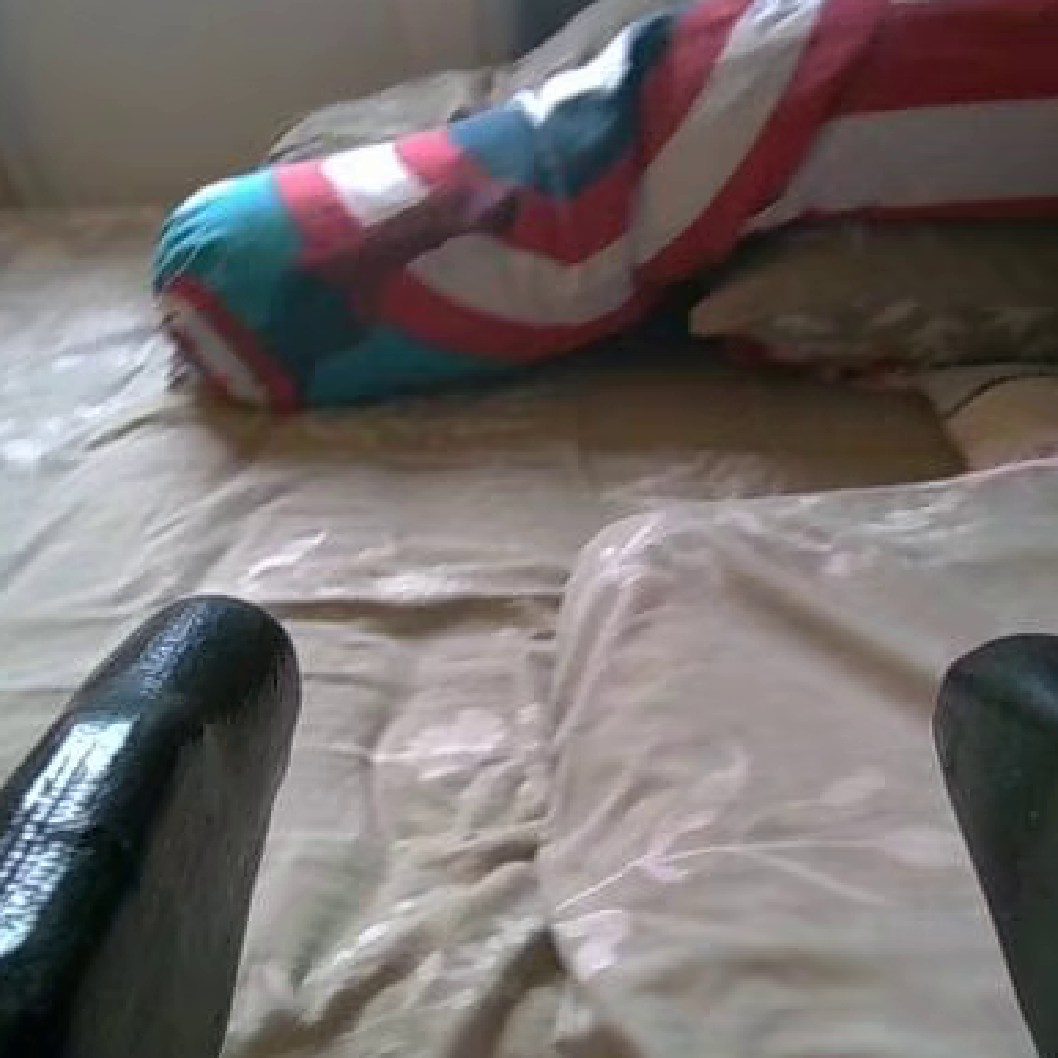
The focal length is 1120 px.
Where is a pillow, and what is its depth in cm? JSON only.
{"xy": [853, 297], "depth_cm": 85.6}
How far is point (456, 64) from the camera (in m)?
1.22
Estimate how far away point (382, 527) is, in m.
0.81
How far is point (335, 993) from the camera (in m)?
0.50
